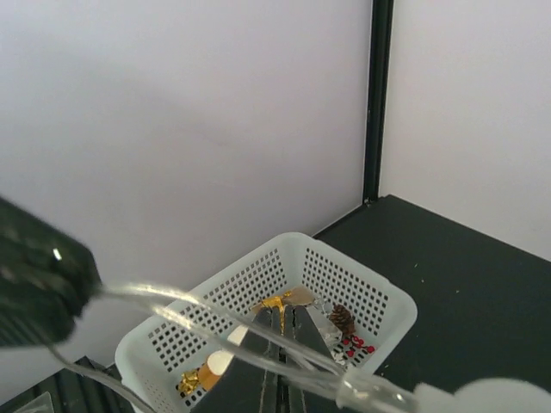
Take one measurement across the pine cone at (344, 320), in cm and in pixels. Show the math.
Actual size ≈ 4.8 cm
Edge pixels: (333, 309), (354, 331)
Apparent size = √((354 - 333)² + (331 - 309)²) = 30 px
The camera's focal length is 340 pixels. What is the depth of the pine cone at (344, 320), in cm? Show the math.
Distance from the camera = focal length × actual size / apparent size = 340 × 4.8 / 30 = 54.4 cm
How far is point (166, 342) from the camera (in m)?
0.499
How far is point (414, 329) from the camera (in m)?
0.539
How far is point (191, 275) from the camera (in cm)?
63.8
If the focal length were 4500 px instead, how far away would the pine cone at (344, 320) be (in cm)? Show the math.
Distance from the camera = focal length × actual size / apparent size = 4500 × 4.8 / 30 = 720.0 cm
